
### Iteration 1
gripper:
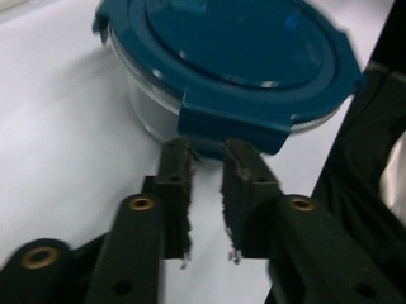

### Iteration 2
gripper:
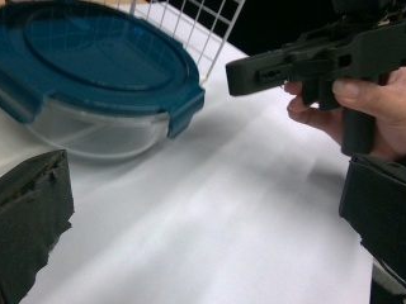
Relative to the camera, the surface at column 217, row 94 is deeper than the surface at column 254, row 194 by 113 mm.
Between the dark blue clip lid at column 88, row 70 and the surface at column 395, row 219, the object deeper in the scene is the dark blue clip lid at column 88, row 70.
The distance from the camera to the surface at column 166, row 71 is 228 mm.
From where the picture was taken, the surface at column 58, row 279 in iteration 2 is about 156 mm away.
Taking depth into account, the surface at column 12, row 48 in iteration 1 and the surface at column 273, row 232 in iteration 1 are 228 mm apart.
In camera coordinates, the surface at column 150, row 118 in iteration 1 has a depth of 172 mm.
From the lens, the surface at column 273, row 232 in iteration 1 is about 74 mm away.
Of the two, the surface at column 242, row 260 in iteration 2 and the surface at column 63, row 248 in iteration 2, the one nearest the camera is the surface at column 63, row 248 in iteration 2.
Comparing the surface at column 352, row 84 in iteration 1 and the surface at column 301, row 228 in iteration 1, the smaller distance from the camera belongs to the surface at column 301, row 228 in iteration 1.
